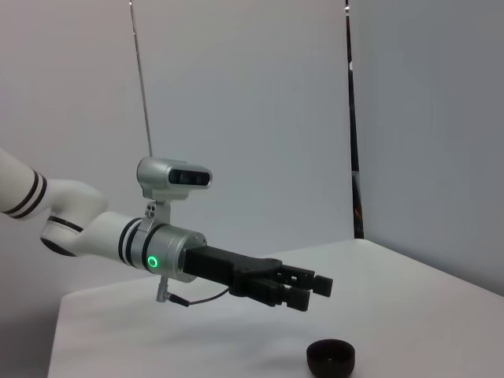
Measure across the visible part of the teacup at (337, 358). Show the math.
Real span ≈ 4.8 cm
Edge pixels: (307, 358), (354, 358)
Span in the image = 354 - 307 = 47 px
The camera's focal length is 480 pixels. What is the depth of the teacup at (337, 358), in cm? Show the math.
Depth = focal length × real span / span in the image = 480 × 4.8 / 47 = 49.0 cm
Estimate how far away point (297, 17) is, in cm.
88.5
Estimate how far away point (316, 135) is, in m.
0.945
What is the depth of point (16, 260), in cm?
79.1
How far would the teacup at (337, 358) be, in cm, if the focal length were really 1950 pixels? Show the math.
Depth = focal length × real span / span in the image = 1950 × 4.8 / 47 = 199.1 cm
